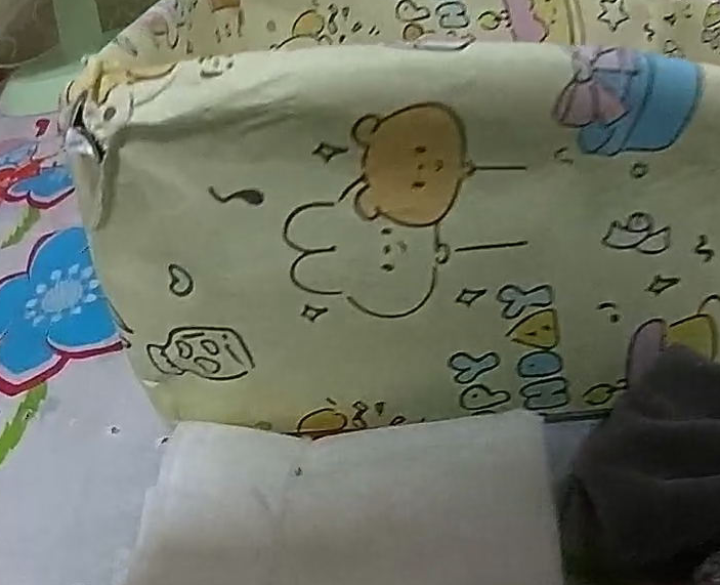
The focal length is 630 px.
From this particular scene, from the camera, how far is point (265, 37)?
0.228 m

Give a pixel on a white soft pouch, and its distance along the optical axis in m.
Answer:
(352,583), 0.103 m

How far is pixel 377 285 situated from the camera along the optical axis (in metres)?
0.120

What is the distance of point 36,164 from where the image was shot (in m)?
0.327

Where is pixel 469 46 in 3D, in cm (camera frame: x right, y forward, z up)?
(1.7, 9.6, 4.1)

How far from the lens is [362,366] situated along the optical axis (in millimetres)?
133

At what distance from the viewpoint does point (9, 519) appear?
0.142 meters

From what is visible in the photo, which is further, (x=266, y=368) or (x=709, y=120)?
(x=266, y=368)

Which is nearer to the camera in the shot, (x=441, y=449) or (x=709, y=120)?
(x=709, y=120)

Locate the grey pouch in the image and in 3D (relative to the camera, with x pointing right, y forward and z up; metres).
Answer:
(670, 478), at (0.062, 0.111, -0.035)

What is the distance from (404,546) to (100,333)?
0.136 metres

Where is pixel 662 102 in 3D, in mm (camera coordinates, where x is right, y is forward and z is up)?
(53, 100, 36)

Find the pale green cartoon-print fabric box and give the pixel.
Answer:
(506,233)

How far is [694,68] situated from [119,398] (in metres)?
0.168

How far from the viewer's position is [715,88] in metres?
0.098

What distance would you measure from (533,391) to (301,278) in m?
0.064

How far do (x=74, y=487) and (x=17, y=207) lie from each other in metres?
0.191

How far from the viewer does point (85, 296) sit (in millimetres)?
216

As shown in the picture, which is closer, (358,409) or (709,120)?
(709,120)

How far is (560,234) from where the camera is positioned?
119mm
